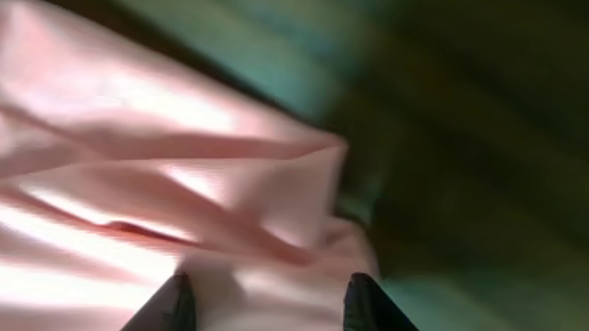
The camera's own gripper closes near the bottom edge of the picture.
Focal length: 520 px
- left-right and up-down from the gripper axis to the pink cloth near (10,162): Left 5.3 cm; up 2.1 cm
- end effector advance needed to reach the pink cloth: 2.0 cm
